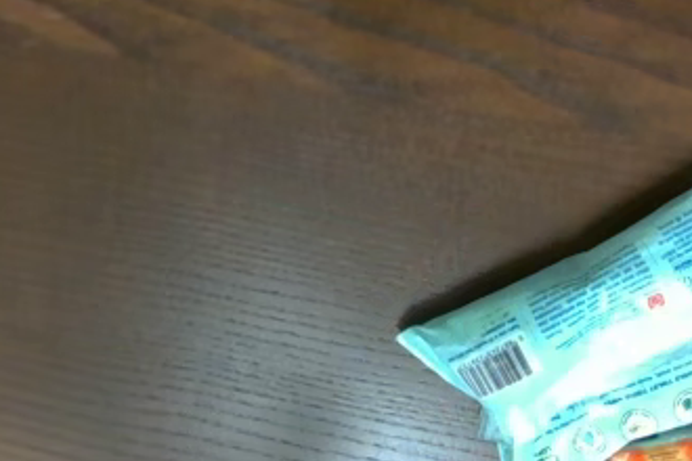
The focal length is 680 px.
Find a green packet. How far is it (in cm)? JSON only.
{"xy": [640, 340], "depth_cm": 22.9}
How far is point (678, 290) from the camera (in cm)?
22.2
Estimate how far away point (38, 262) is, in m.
0.258
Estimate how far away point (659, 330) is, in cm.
22.7
